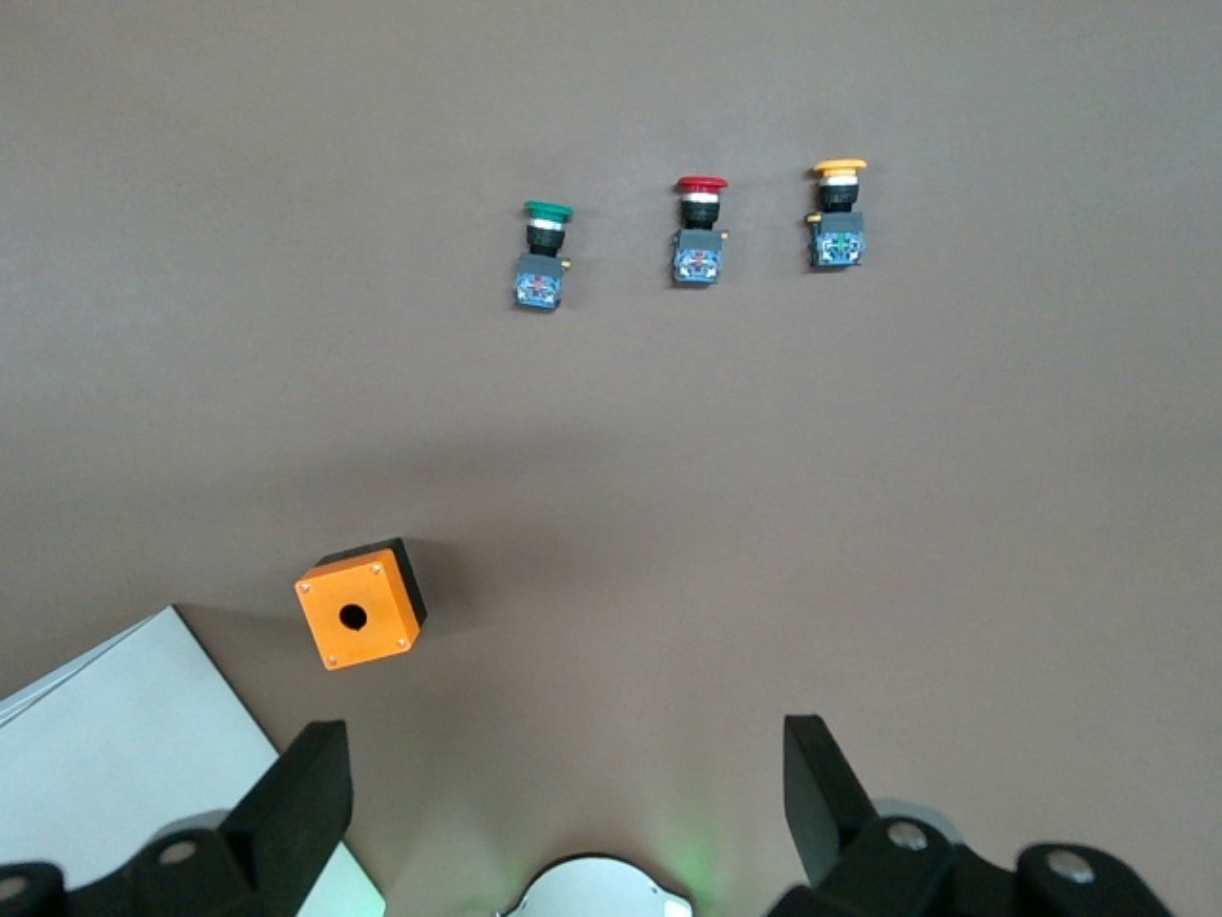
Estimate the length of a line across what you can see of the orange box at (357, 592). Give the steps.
True size: about 8.9 cm
Edge pixels: (344, 552), (379, 657)
Size in pixels = sqrt((379 - 344)^2 + (657 - 552)^2) = 111 px
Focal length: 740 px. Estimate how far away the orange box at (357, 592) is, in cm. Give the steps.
Distance = focal length * true size / size in pixels = 740 * 8.9 / 111 = 59.3 cm
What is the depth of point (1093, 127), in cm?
56.6
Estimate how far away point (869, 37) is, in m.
0.549
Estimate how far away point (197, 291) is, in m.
0.580
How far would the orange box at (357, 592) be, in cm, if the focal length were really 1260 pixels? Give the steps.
Distance = focal length * true size / size in pixels = 1260 * 8.9 / 111 = 101.0 cm
